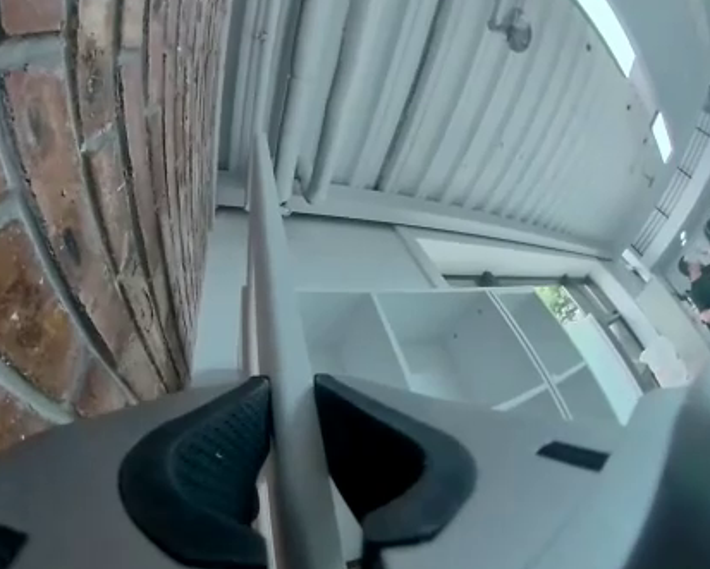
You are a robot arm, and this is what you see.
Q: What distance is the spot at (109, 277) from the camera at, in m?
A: 0.143 m
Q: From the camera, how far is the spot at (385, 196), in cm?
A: 157.5 cm
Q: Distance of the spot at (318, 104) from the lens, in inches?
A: 40.8 in
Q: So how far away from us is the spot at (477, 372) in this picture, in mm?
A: 785 mm
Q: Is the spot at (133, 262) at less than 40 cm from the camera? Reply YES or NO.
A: YES
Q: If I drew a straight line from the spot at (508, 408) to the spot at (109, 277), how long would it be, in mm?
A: 674 mm
